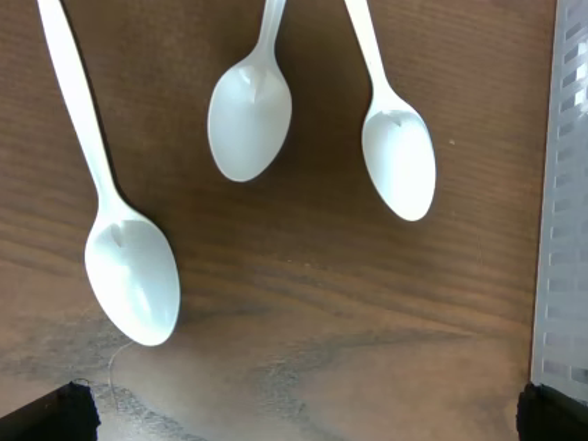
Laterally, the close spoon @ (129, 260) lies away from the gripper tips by 0.075 m to the left.
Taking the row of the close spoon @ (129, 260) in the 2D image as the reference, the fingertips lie below it.
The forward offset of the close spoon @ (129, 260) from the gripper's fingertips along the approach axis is 0.104 m.
